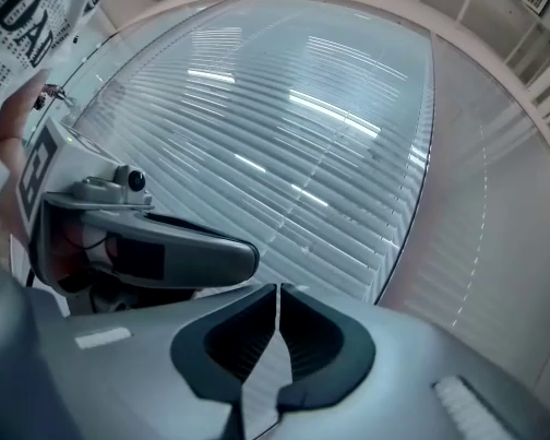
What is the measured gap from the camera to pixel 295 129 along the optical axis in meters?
0.25

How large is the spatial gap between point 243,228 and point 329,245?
4.74 inches

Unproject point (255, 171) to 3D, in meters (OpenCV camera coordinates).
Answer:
(-0.030, -0.074, 0.245)

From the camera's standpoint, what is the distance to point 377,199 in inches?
8.63

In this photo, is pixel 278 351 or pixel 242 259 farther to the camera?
pixel 278 351

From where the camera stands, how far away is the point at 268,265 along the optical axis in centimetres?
22.0

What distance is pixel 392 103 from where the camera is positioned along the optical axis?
242 mm

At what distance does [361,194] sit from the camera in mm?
223

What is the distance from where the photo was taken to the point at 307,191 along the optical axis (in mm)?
233

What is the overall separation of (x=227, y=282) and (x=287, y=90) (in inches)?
13.70

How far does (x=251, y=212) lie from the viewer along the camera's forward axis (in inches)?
9.27

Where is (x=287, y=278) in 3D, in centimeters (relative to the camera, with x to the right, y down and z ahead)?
(1.6, 7.8, 21.2)

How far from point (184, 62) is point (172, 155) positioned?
14.48 inches

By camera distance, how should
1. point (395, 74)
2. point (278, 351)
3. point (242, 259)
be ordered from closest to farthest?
1. point (242, 259)
2. point (278, 351)
3. point (395, 74)

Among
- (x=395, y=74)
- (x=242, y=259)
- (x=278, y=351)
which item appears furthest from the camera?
(x=395, y=74)

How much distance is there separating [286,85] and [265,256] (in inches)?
12.91

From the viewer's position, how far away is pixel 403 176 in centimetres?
21.6

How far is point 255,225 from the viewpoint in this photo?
23.2 centimetres

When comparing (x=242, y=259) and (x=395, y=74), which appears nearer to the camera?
(x=242, y=259)

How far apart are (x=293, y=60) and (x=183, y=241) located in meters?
0.45

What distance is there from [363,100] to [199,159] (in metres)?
0.33

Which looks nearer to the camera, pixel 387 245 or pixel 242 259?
pixel 242 259

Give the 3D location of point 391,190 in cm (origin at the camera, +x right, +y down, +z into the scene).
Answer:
(17.7, -4.2, 21.7)
